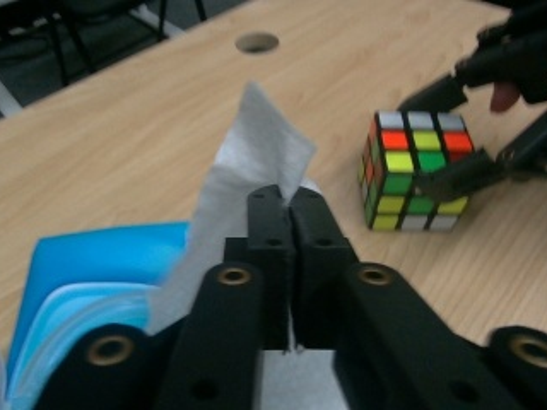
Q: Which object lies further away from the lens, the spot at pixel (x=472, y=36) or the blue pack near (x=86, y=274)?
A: spot at pixel (x=472, y=36)
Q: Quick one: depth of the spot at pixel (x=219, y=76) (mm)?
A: 381
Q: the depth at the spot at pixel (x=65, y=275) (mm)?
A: 162
